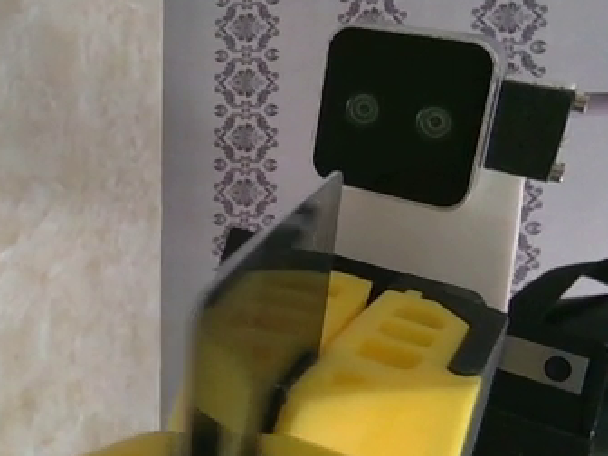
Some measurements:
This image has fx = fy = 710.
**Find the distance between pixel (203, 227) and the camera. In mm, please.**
Roughly 768 mm from the viewpoint.

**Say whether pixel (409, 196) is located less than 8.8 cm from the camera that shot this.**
nope

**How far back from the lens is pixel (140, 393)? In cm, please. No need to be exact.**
The depth is 67 cm.

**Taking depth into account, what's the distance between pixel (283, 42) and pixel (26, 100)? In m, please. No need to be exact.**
Best guess: 0.37 m.

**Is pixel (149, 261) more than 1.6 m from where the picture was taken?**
nope

